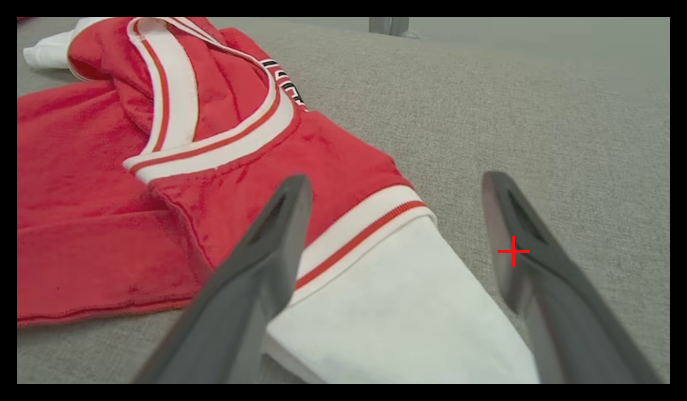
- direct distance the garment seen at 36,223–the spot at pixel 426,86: 26cm
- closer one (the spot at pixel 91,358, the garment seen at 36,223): the spot at pixel 91,358
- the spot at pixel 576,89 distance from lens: 33cm
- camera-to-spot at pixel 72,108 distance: 25cm
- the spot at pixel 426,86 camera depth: 33cm
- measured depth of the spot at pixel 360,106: 30cm
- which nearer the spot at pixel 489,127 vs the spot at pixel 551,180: the spot at pixel 551,180
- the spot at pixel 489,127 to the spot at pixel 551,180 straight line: 6cm
